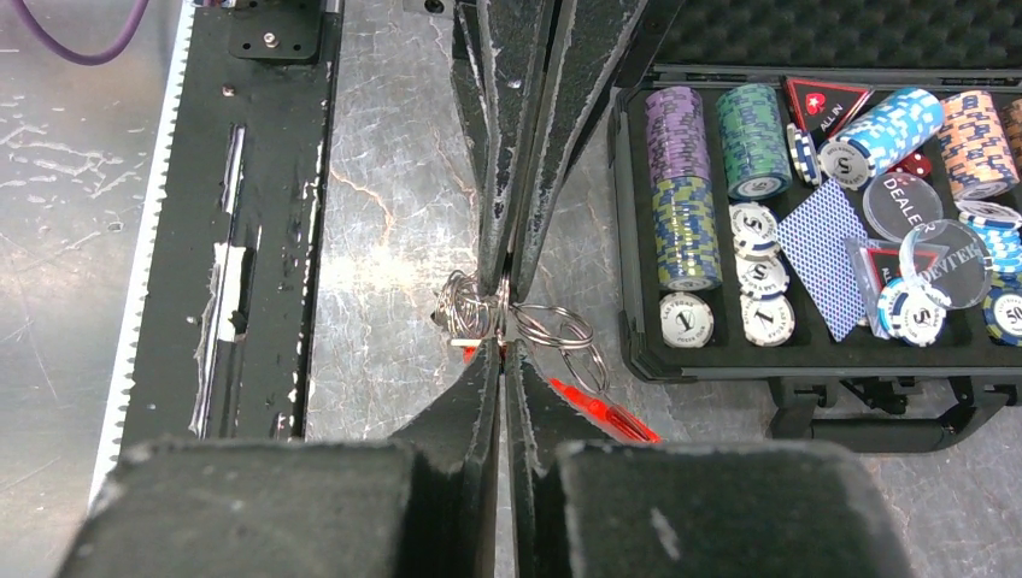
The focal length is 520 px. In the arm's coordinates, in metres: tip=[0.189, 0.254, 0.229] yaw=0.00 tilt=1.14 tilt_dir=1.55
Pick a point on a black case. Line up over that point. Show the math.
Black case: at (938, 45)
Spot straight below the gripper: (491, 394)
Error right in the picture ≈ 0.323 m
Error up in the picture ≈ 0.248 m
Picture right, in the arm's axes = (cos(yaw), sin(yaw)) = (cos(0.00), sin(0.00)) = (1.000, 0.000)
Picture up, in the arm's axes = (-sin(yaw), cos(yaw)) = (0.000, 1.000)
Move = error right · picture right + error up · picture up = 0.323 · (1.000, 0.000) + 0.248 · (0.000, 1.000) = (0.323, 0.248) m
New position = tip + move = (0.189, 0.254) + (0.323, 0.248) = (0.512, 0.502) m
Length of the move = √(0.323² + 0.248²) = 0.407 m
Lined up before the move (within 0.02 m)? 0.407 ≥ 0.02, so no
